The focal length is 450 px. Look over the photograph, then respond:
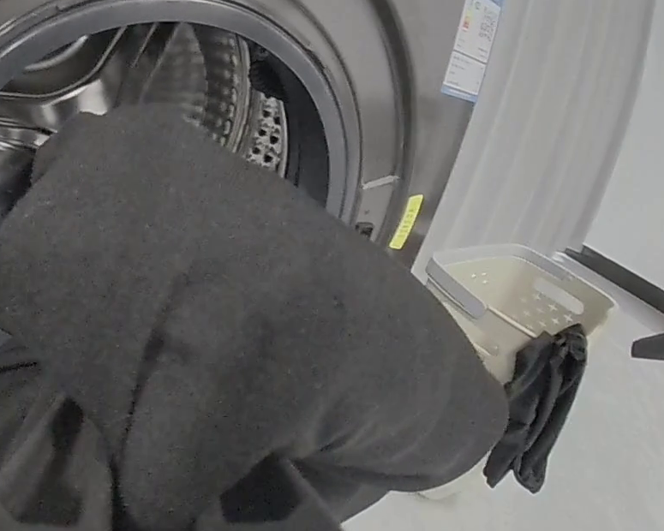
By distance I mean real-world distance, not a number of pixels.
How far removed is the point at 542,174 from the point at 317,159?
1546mm

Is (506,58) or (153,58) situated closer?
(153,58)

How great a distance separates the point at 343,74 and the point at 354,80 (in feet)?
0.040

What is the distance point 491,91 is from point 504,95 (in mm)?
76

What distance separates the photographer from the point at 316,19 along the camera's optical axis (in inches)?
10.78

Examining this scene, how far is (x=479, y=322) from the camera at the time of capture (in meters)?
0.697

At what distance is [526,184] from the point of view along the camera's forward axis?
5.246 ft

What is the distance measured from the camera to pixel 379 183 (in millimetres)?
400

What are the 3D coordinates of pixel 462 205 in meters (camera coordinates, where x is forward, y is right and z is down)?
(1.351, 0.376, -0.157)

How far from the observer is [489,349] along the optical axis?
0.684m

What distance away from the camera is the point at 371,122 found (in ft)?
1.168

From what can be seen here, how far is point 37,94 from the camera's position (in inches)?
15.55

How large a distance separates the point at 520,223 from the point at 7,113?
5.590 feet

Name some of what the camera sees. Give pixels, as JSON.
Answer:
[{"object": "black garment", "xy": [225, 319]}]

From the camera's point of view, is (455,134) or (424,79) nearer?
(424,79)

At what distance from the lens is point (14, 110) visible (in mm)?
391

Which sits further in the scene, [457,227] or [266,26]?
[457,227]

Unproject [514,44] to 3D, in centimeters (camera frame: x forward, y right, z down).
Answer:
(115.8, 53.3, -54.4)
